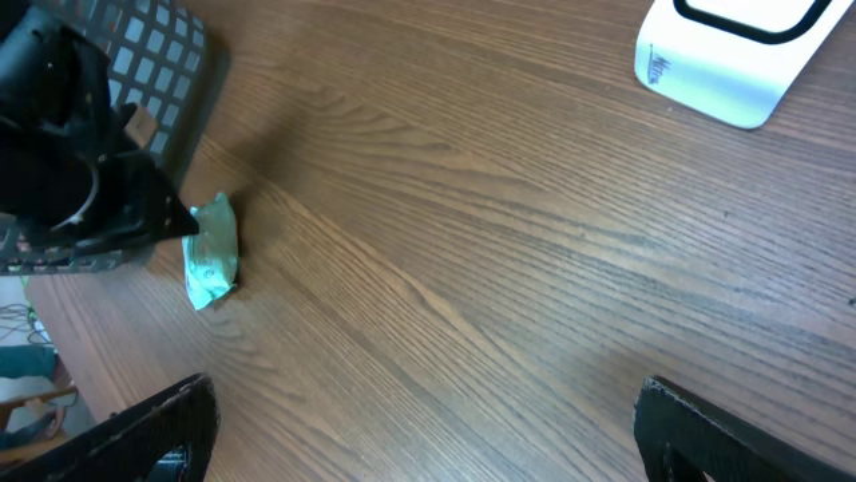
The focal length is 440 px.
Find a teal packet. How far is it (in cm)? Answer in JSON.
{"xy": [209, 247], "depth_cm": 46.8}
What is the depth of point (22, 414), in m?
1.728
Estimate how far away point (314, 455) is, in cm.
41.2
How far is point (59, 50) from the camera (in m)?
0.271
